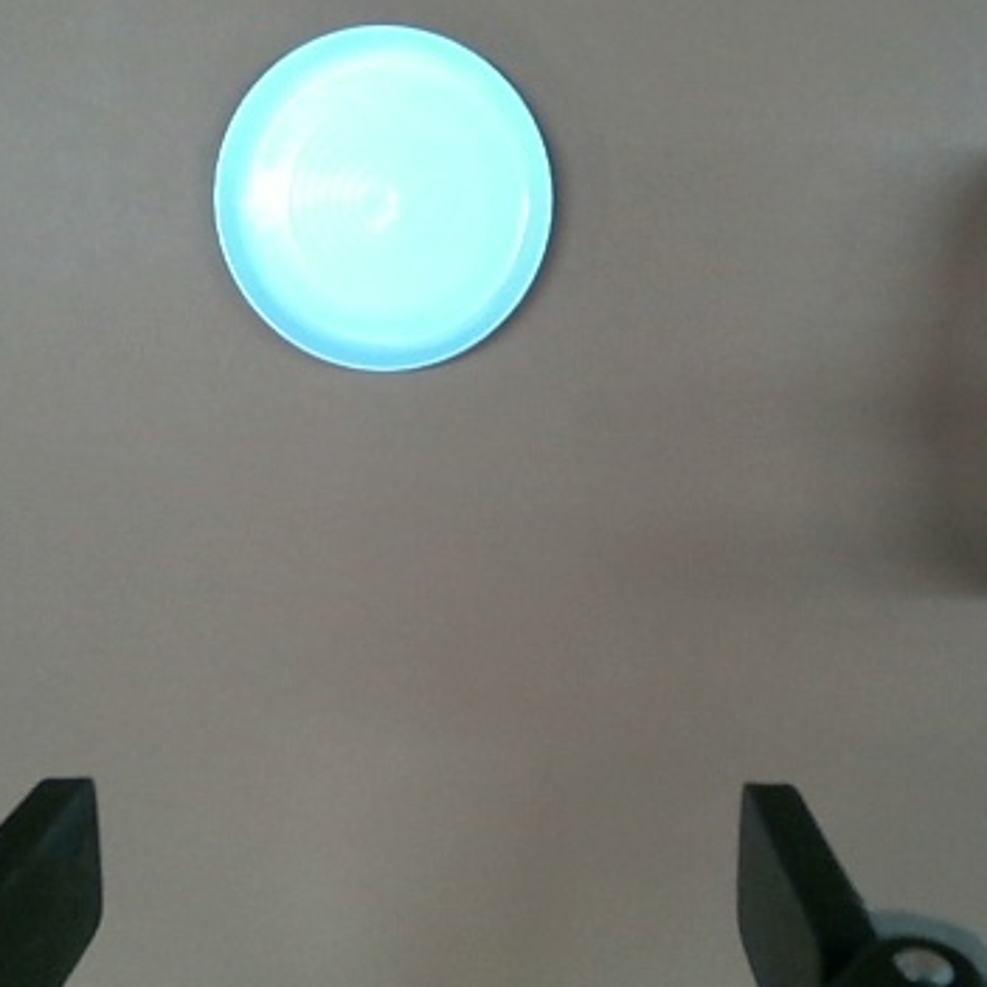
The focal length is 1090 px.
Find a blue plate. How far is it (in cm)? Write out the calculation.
Pixel: (381, 172)
Edges: (385, 26), (385, 369)
Span in the image = 369 - 26 = 343 px
Actual span ≈ 18.5 cm
Distance from the camera = focal length · actual span / span in the image = 1090 · 18.5 / 343 = 58.8 cm
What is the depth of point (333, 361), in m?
0.61
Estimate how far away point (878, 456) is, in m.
0.63
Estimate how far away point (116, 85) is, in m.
0.61
